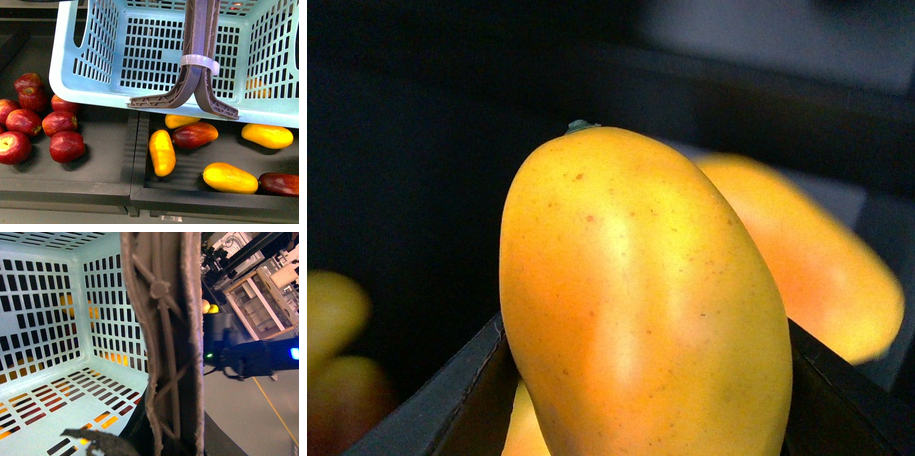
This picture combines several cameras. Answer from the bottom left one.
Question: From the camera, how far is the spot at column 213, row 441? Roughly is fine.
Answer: That's 65mm.

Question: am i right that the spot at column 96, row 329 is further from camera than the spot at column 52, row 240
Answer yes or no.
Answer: yes

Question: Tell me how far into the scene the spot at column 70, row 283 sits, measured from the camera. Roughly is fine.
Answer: Looks like 298mm.

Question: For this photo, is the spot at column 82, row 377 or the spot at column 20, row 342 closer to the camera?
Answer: The spot at column 20, row 342 is closer to the camera.

